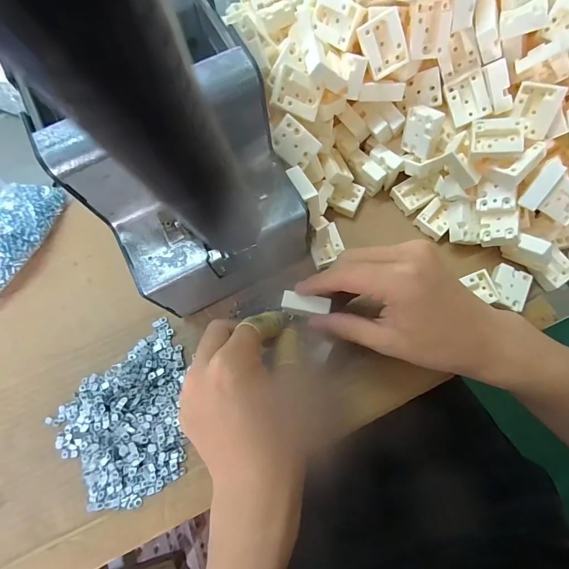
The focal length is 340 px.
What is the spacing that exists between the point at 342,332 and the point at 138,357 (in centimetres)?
16.9

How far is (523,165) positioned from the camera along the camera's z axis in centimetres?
24.7

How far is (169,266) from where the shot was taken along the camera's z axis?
0.746 ft

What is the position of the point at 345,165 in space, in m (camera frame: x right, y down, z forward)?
(0.056, -0.108, 0.309)

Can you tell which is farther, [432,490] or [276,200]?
[432,490]

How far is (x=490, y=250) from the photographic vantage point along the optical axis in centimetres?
29.7

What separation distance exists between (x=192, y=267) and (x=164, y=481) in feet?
0.539

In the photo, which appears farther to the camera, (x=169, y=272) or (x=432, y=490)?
(x=432, y=490)

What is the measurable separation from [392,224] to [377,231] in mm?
15

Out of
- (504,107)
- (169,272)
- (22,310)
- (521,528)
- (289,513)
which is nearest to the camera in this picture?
(289,513)

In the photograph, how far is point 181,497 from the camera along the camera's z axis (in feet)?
0.833

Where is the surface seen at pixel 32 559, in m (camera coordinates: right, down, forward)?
(-0.178, 0.195, 0.244)

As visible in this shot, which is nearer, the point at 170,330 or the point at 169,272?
the point at 169,272

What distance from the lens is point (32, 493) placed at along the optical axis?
258 mm

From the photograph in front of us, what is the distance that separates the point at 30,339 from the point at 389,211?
1.103 ft

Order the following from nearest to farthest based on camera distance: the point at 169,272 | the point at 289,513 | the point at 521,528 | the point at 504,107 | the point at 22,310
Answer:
the point at 289,513 → the point at 169,272 → the point at 504,107 → the point at 22,310 → the point at 521,528

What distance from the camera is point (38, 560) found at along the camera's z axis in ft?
0.799

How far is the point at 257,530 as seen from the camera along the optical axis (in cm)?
17.9

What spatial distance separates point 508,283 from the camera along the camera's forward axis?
0.277 m

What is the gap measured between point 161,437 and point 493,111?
359 mm

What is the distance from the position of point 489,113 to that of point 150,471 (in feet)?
1.242

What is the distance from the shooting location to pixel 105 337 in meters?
0.300

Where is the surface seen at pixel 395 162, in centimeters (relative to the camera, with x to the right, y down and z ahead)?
(9.7, -10.6, 29.3)
